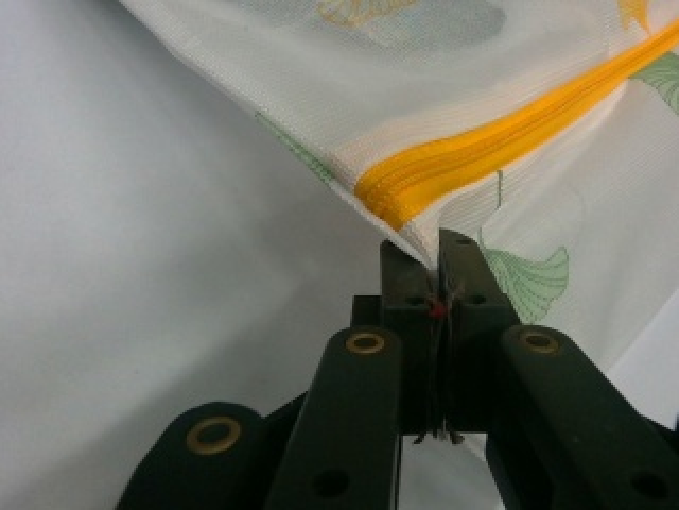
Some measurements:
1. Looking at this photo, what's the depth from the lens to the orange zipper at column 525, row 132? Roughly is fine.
0.19 metres
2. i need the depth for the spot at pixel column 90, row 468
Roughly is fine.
0.12 metres
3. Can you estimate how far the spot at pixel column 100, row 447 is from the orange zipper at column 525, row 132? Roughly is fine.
0.18 metres
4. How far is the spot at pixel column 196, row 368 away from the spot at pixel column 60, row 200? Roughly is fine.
0.06 metres
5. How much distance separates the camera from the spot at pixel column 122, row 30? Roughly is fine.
0.17 metres
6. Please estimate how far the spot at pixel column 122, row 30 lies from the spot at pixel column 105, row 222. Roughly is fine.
0.07 metres
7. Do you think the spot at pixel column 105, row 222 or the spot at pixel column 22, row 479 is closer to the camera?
The spot at pixel column 22, row 479
